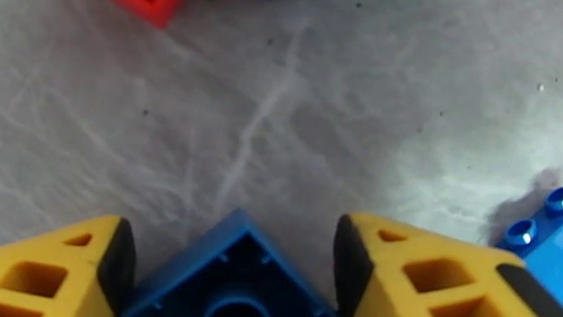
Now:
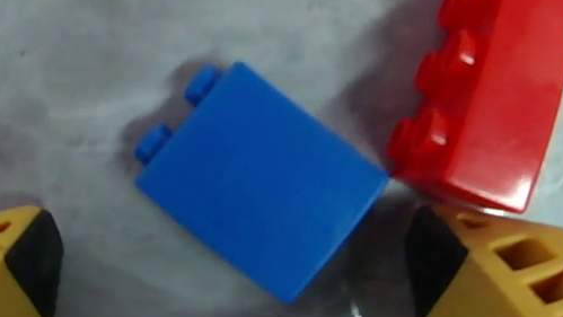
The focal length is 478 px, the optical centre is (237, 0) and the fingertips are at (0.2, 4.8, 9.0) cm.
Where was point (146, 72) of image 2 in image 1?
[519, 169]
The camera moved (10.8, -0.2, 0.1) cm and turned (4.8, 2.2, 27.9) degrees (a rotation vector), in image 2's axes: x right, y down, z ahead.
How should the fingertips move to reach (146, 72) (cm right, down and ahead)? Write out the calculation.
Match in image 1: (519, 169)
Lens distortion: too large to triangulate
Depth by eye ≈ 10.5 cm
Right of the camera = (x − centre x) × depth / focal length = (146 − 237) × 10.5 / 478 = -2.0 cm
Down from the camera = (y − centre y) × depth / focal length = (72 − 0) × 10.5 / 478 = 1.6 cm
Offset = (right, down, depth) − fingertips = (-2.0, 1.6, 10.5) − (0.2, 4.8, 9.0) = (-2.2, -3.2, 1.5) cm
Would the fingertips close on that exact spot? no
